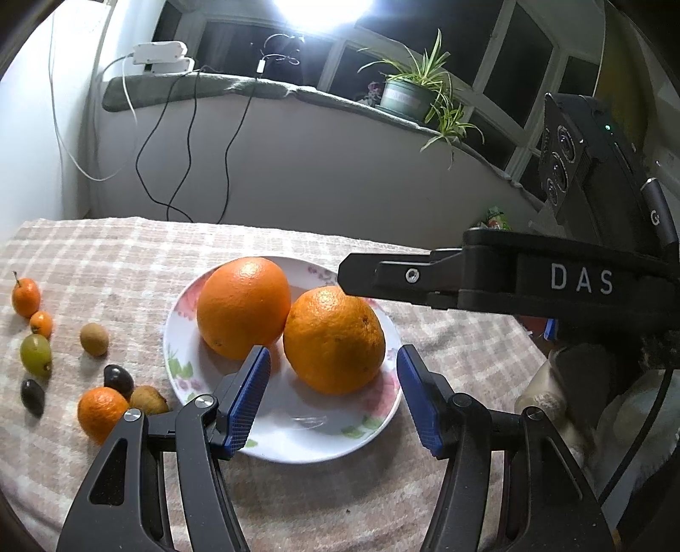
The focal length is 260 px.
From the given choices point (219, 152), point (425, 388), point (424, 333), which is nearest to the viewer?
point (425, 388)

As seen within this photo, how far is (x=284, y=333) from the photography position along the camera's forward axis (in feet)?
0.524

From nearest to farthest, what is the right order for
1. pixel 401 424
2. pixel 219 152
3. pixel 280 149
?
pixel 401 424
pixel 219 152
pixel 280 149

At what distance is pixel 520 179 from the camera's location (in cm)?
159.5

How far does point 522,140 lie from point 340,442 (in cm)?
224.8

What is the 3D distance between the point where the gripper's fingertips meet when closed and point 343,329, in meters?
0.021

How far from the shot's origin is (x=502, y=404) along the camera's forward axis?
21.6cm

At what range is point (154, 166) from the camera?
41.2 centimetres

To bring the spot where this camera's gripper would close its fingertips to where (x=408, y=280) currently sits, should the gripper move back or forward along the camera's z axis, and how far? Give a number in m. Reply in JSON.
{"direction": "back", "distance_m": 0.044}

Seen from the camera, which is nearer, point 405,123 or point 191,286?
point 191,286

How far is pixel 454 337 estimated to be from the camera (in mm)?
281

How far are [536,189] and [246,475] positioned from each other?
2.475 meters

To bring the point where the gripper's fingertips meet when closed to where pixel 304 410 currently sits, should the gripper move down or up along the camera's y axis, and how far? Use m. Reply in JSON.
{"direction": "down", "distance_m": 0.053}

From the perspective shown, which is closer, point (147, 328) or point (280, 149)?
point (147, 328)

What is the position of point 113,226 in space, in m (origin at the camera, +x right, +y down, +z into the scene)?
(-0.278, -0.071, 0.235)

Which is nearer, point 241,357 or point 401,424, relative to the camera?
point 241,357

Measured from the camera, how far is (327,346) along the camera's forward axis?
14.5 centimetres

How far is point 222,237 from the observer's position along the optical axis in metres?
0.290

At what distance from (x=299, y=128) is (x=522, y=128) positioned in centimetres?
190.0

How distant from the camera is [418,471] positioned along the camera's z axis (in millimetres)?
149

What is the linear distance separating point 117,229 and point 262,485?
0.313 meters

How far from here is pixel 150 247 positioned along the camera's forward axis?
0.236 metres

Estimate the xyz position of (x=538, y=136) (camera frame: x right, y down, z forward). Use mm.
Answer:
(1583, -1139, 1333)

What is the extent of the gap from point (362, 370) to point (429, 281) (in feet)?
0.304

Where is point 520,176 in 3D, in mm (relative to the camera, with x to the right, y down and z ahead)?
(1485, -852, 1579)

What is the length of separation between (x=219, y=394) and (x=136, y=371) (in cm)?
12.5

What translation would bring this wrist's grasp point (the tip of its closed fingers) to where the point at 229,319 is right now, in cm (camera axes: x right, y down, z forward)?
(-6.2, -1.3, 1.2)
